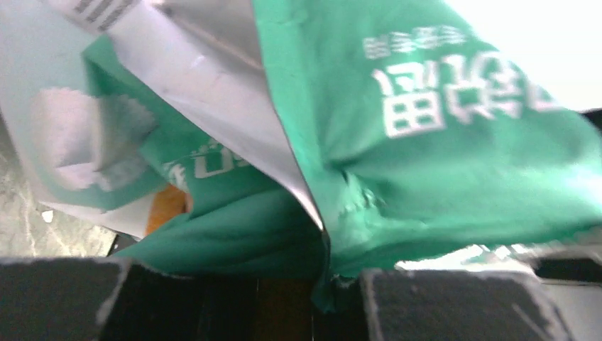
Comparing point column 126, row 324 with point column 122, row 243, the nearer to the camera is point column 126, row 324.
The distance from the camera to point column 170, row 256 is 64 mm.
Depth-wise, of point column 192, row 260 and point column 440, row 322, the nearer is point column 440, row 322.
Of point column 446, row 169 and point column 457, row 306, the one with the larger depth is point column 446, row 169.
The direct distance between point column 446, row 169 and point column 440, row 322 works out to 38 mm.
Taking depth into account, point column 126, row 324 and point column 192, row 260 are 29 mm apart.
